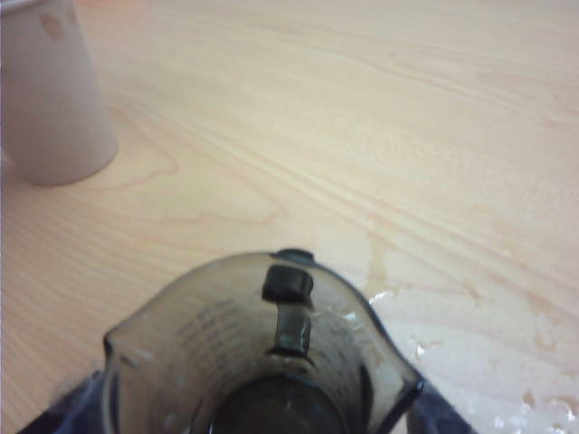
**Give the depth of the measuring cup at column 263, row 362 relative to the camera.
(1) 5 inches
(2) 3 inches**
1

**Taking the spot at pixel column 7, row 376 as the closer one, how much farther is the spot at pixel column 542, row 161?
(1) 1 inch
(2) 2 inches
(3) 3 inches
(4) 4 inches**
3

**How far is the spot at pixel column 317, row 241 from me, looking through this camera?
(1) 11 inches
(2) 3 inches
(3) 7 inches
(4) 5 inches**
3

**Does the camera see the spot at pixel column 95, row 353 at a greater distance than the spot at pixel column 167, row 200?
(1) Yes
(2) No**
2

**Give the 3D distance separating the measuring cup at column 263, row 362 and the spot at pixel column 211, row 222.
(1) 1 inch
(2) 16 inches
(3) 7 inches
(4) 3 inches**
4

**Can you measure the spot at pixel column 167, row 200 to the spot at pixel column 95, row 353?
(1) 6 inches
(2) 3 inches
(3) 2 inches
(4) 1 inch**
2

